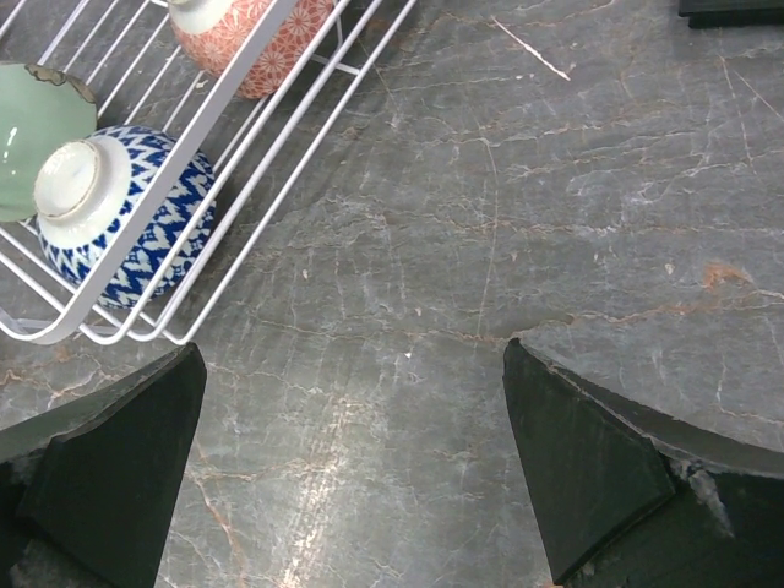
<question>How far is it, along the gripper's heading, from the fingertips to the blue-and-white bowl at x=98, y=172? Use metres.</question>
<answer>~0.146 m</answer>
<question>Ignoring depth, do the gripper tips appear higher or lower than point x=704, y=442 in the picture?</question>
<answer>higher</answer>
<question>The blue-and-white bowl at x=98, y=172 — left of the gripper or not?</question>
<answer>yep</answer>
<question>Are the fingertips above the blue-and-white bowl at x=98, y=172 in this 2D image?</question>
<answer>nope</answer>
